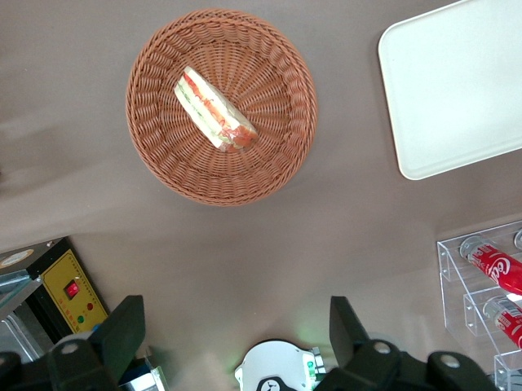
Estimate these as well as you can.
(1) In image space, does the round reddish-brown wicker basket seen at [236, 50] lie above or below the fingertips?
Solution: above
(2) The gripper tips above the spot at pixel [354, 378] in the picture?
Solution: yep
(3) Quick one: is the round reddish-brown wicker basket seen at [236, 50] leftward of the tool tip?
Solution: yep
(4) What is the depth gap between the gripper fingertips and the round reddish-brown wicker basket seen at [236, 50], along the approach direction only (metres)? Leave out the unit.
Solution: 0.372
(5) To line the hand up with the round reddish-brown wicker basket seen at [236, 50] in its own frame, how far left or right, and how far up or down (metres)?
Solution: 0.027 left, 0.227 up
